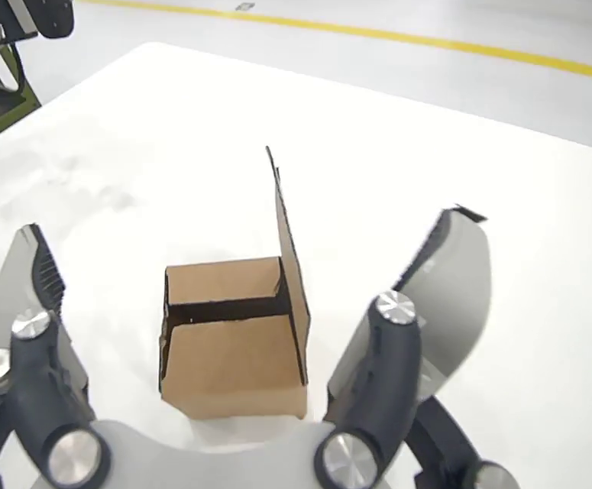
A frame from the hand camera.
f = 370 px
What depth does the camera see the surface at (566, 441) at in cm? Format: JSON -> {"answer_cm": 25.4}
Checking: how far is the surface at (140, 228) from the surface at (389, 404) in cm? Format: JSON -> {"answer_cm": 35.5}
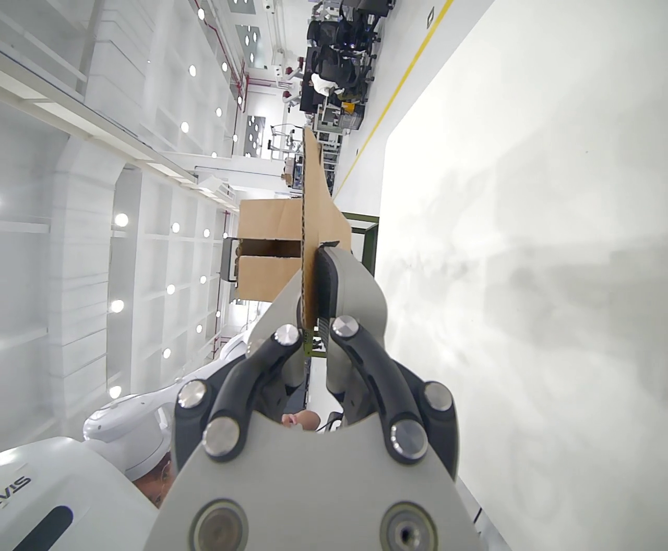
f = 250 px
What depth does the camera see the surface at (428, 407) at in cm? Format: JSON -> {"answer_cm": 6.6}
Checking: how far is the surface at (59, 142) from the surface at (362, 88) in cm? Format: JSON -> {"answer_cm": 445.9}
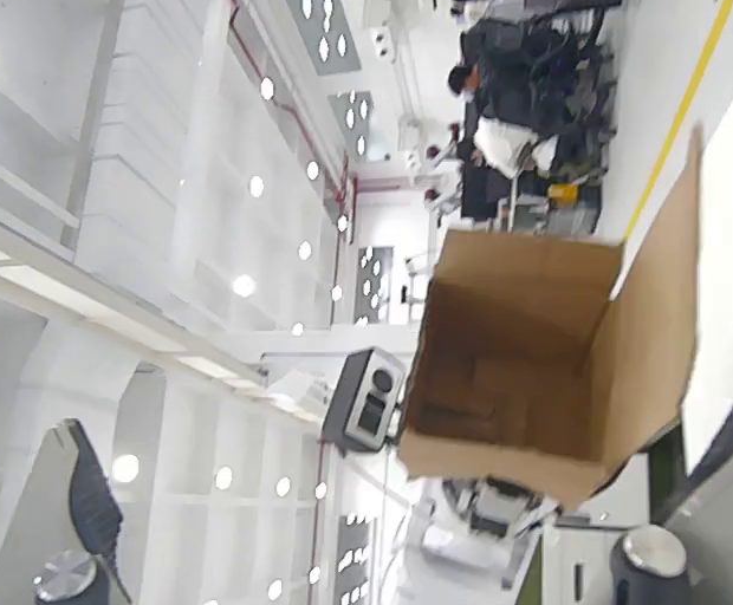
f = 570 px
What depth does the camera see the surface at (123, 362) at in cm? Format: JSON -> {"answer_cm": 496.2}
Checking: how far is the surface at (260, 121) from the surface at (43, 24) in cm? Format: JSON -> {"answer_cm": 252.6}
